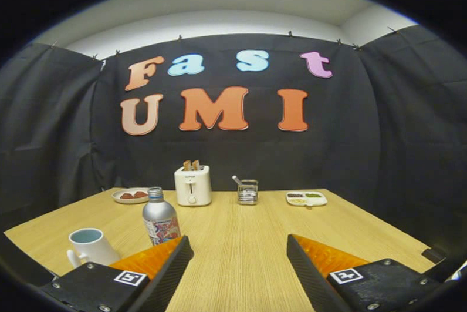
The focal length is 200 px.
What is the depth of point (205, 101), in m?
0.896
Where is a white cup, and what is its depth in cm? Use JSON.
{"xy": [90, 243], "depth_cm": 19.6}
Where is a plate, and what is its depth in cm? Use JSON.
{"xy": [132, 190], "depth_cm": 79.0}
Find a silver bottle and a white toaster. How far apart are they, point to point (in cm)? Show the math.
Silver bottle: pixel (158, 214), depth ≈ 28.1 cm
White toaster: pixel (192, 180), depth ≈ 62.4 cm
Offset in the image plane ≈ 5.7 cm
Depth offset = 62.4 - 28.1 = 34.3 cm
Total distance = √(offset in the image plane² + depth offset²) = √(5.7² + 34.3²) = 34.8 cm
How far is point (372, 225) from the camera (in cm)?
38.9
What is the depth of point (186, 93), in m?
0.895
